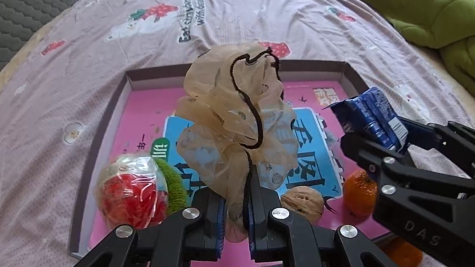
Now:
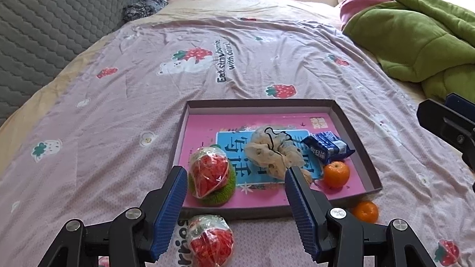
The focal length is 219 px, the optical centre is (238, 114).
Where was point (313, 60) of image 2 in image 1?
[310, 13]
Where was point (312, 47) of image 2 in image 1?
[307, 0]
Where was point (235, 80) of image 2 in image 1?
[203, 37]
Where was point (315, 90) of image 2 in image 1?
[316, 48]
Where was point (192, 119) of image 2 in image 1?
[134, 97]
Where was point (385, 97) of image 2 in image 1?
[405, 62]
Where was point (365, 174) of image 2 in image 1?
hidden
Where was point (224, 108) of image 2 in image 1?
[180, 77]
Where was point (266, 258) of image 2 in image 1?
out of view
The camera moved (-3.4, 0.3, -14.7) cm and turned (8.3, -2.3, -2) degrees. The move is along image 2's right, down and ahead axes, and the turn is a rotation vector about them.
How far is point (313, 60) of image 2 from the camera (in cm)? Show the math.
In image 1: (310, 13)
Lens distortion: too large to triangulate
Estimated depth ≈ 61.2 cm
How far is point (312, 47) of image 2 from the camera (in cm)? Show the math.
In image 1: (307, 0)
Lens distortion: too large to triangulate
Estimated depth ≈ 67.4 cm
